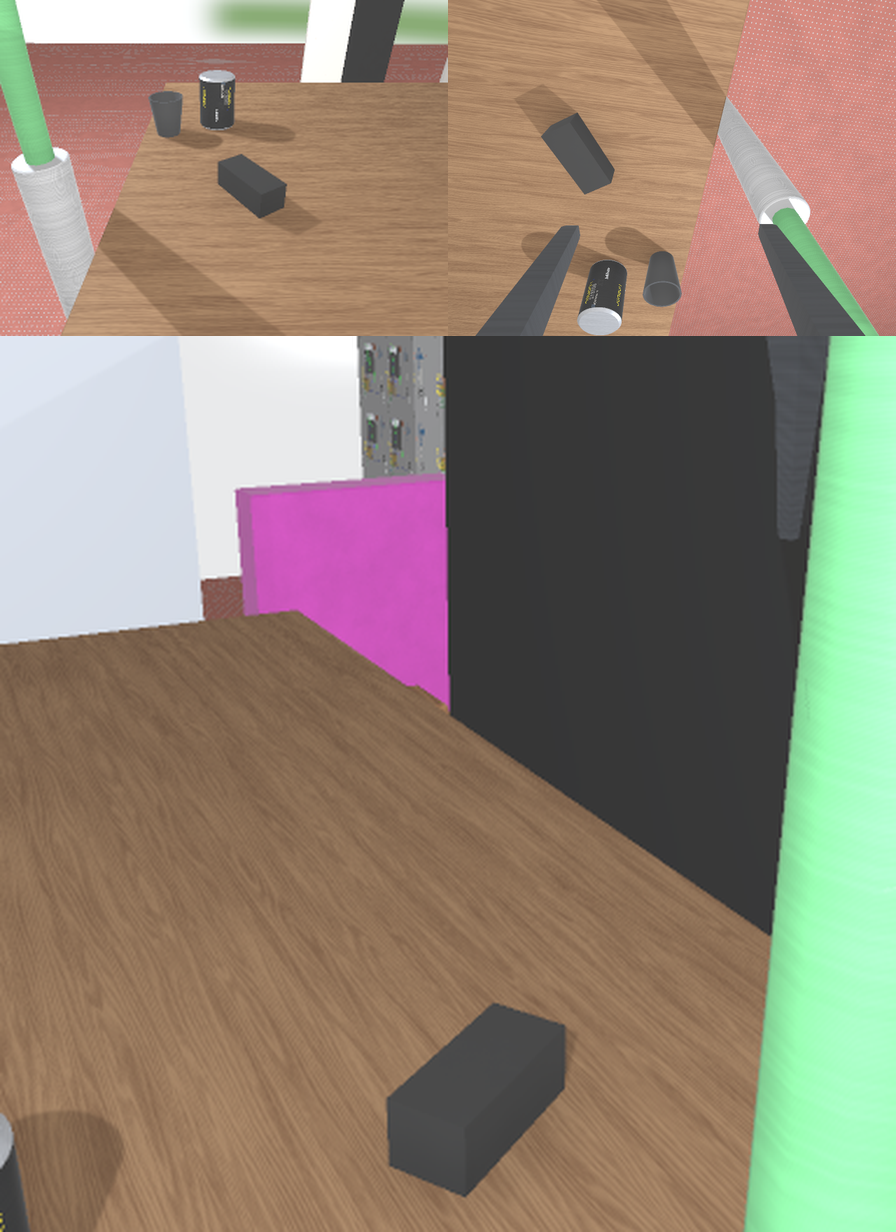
[request] Estimate how far from the lens the block at [579, 153] is. (Unit: cm) Answer in JSON.
[reply] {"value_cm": 40.5}
[request] Estimate how far from the lens the can at [603, 298] is. (Unit: cm) Answer in JSON.
[reply] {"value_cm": 48.7}
[request] Estimate how far from the lens point [471, 259] is. (Unit: cm) Answer in JSON.
[reply] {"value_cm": 55.0}
[request] Estimate how far from the lens point [851, 240] is. (Unit: cm) Answer in JSON.
[reply] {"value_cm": 148.7}
[request] Estimate how far from the lens point [481, 1] is. (Unit: cm) Answer in JSON.
[reply] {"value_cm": 34.7}
[request] Estimate how far from the lens point [746, 312] is. (Unit: cm) Answer in JSON.
[reply] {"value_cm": 174.6}
[request] From this vantage point, how far off is the cup at [659, 273]? (Unit: cm) Answer in JSON.
[reply] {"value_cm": 50.3}
[request] Of point [852, 194] and point [650, 193], which sits deeper in the scene? Answer in JSON.
[reply] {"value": "point [852, 194]"}
